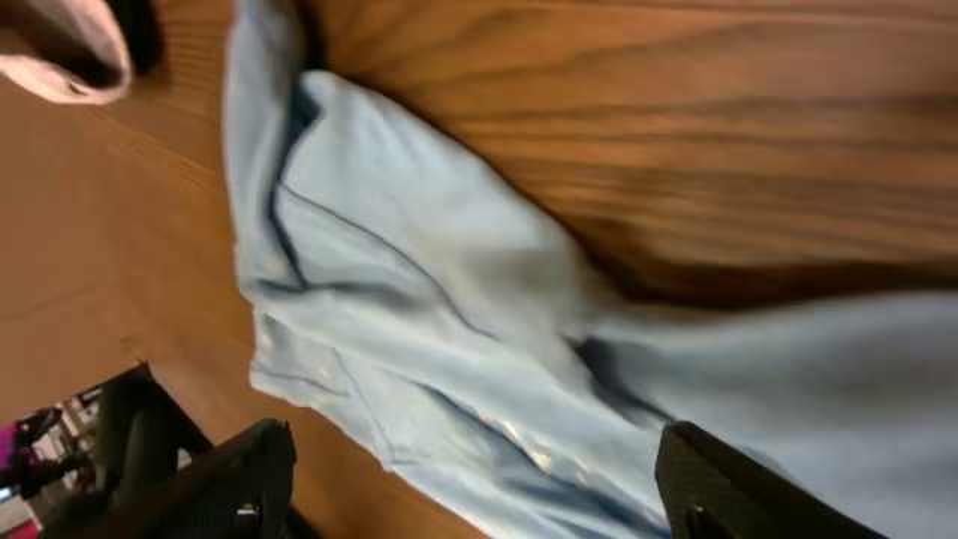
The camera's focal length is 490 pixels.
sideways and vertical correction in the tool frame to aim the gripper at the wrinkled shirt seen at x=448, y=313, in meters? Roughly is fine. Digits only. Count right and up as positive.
(-0.01, -0.03)
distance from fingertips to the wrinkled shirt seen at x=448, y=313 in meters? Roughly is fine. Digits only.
0.12
